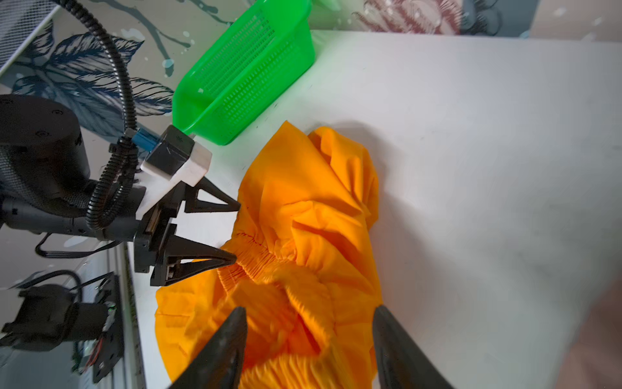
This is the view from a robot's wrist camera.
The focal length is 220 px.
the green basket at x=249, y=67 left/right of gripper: left
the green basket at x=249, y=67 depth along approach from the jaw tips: 0.41 m
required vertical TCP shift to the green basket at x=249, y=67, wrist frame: 0.10 m up
